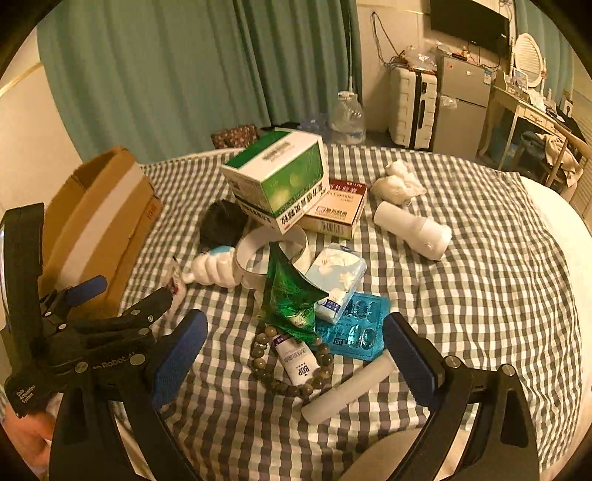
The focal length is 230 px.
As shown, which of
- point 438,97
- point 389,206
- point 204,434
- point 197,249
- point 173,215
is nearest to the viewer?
point 204,434

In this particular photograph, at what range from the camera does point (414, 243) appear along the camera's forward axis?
0.770 ft

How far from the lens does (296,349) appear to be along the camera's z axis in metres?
0.199

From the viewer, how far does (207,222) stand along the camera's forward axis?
0.271 m

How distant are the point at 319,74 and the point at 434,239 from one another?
1.857 metres

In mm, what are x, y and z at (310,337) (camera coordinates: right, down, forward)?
(12, 79, 190)

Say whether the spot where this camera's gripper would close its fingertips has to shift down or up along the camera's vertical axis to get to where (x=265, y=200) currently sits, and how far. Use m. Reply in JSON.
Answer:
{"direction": "up", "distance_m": 0.081}

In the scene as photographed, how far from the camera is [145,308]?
0.417 ft

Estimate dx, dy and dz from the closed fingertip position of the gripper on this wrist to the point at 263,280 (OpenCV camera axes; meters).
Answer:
(-0.033, -0.005, 0.087)

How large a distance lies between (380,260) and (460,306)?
0.351 feet

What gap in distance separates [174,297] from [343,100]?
140.3 centimetres

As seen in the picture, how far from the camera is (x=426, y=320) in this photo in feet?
0.622

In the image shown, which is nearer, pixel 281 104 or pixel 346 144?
pixel 346 144

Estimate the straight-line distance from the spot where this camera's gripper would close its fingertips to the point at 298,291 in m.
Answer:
0.048

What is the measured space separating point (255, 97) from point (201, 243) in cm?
188.4

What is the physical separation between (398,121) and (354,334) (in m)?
1.511

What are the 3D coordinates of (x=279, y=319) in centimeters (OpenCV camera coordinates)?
(-1.5, 6.4, 19.7)

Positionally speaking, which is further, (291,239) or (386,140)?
(386,140)

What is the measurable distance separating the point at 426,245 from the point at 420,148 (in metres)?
1.522

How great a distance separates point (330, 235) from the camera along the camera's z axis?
273 millimetres

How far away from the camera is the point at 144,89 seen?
649mm

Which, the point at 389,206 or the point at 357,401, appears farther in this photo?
the point at 389,206

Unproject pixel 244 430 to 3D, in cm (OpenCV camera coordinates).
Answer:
(-4.9, 17.3, 16.0)

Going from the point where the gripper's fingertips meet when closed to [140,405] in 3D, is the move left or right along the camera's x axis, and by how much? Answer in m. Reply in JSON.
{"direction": "left", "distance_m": 0.047}

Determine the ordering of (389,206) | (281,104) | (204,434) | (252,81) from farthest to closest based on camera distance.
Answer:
1. (281,104)
2. (252,81)
3. (389,206)
4. (204,434)

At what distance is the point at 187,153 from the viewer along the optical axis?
3.481ft

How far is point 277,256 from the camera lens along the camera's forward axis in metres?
0.186
